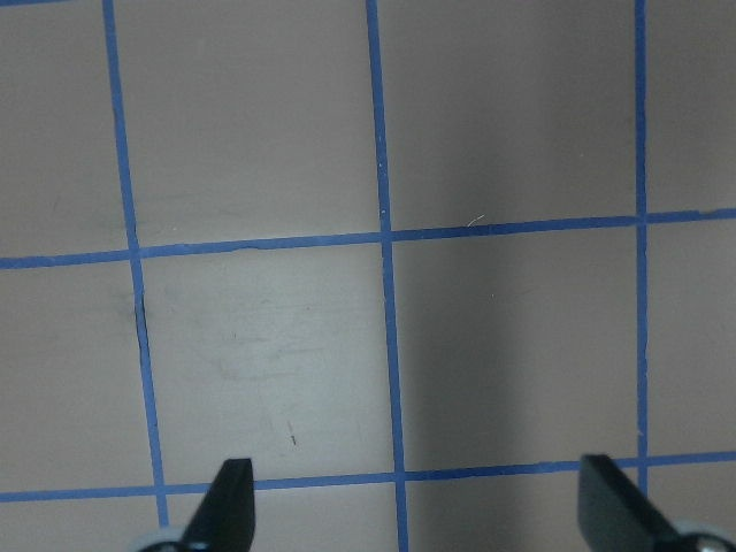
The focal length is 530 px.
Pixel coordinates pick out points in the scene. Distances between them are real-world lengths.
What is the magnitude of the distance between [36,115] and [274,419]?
1.195 feet

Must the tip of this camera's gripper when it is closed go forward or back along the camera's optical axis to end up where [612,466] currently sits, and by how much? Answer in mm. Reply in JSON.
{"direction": "back", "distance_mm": 24}

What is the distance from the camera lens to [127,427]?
526 millimetres

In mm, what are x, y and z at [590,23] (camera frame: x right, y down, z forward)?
(197, -228, 482)

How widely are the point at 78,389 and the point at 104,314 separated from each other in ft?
0.263

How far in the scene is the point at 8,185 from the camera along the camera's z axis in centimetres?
50.2

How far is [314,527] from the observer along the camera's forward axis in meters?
0.535

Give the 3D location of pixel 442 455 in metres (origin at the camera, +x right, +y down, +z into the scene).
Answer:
(0.068, 0.179, 0.526)

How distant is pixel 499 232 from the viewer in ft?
1.650

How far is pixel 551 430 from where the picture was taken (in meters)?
0.523

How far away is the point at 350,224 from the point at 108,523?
1.277 feet

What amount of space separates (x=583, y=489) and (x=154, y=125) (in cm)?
47.9

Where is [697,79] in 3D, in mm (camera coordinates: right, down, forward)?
(298, -179, 486)

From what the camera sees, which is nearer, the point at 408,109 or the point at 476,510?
the point at 408,109

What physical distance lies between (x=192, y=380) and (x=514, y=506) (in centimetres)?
34.3

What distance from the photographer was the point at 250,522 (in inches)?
5.56

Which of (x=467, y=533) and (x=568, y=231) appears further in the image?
(x=467, y=533)

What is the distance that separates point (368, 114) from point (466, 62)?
0.101 metres

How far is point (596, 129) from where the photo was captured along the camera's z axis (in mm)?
492

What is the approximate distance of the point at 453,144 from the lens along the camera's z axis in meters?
0.495

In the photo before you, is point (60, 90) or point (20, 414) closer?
point (60, 90)

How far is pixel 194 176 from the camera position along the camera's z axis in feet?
1.639

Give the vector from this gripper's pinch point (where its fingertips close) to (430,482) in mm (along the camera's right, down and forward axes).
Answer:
(46, 148, 369)

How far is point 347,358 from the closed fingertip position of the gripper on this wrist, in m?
0.359

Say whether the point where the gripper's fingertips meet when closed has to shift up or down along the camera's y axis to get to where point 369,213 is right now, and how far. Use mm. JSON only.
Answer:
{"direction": "up", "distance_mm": 117}
